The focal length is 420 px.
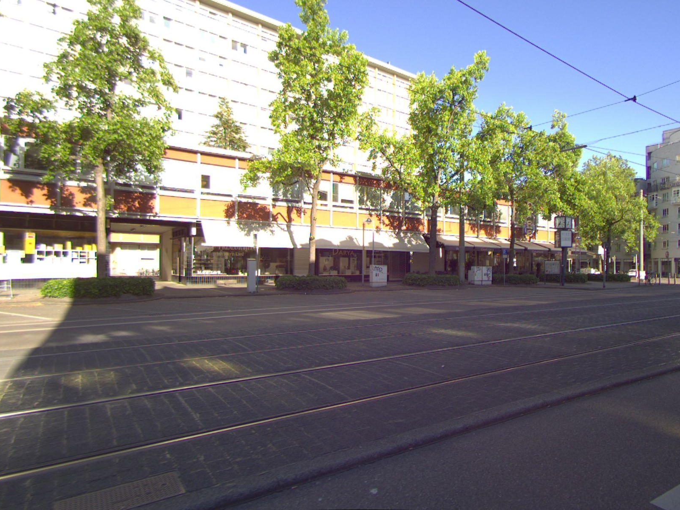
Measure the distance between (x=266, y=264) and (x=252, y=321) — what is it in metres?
19.7

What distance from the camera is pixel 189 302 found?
16779mm

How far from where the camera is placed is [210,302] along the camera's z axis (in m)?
16.9

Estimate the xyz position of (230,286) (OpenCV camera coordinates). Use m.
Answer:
(-6.02, 1.70, 23.64)

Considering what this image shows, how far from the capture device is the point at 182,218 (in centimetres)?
2514

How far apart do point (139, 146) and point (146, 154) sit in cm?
253

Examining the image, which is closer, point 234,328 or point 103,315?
point 234,328

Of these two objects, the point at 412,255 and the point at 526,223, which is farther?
the point at 526,223

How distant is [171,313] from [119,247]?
46.0m

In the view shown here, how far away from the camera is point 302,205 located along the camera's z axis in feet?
94.9

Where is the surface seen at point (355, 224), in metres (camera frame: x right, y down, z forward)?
(1.18, -2.16, 31.18)

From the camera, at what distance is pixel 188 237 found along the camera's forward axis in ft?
88.4

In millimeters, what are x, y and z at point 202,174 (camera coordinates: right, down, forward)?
(-9701, -5532, 30459)

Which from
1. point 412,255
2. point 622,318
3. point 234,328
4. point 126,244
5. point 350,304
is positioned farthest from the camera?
point 126,244

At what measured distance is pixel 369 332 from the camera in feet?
27.7

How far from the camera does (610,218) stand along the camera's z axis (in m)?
43.3

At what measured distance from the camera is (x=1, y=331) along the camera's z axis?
32.2 ft

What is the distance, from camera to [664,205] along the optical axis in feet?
236

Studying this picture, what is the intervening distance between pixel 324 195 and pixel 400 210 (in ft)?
22.1

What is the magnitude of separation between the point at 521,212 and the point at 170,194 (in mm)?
32973

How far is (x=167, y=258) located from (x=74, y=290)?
15.2 metres

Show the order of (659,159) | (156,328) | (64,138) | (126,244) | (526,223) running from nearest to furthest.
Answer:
(156,328)
(64,138)
(526,223)
(126,244)
(659,159)

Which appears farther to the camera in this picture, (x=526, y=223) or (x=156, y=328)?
(x=526, y=223)
